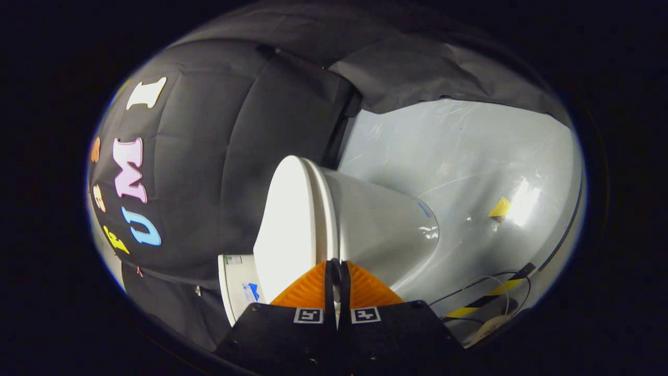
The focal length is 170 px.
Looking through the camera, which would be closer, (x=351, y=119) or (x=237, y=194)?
(x=237, y=194)

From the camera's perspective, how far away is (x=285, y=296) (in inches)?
3.21

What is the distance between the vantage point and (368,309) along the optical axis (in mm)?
65

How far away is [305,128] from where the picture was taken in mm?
692

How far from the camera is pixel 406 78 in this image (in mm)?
435

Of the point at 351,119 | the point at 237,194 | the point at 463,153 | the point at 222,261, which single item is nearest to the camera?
the point at 463,153

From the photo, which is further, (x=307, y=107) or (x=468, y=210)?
(x=307, y=107)

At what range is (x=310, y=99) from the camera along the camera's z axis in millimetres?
617

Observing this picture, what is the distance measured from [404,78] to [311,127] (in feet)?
1.525

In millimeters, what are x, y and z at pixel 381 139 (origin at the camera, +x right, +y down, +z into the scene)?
(157, -237, 588)

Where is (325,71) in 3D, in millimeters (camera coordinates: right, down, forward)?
(-60, -621, 560)

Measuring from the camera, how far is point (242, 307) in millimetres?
329

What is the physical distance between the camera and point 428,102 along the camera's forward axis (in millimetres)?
410

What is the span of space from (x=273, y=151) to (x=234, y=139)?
186 millimetres

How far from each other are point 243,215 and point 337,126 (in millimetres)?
722

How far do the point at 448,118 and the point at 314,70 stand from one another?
57.4cm

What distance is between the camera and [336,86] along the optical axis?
634 millimetres

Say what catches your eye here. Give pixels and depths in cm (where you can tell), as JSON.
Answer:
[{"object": "tank", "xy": [240, 292], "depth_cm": 37.6}, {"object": "striped yellow-black tape strip", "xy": [496, 295]}, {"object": "toilet lid", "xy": [289, 224]}]
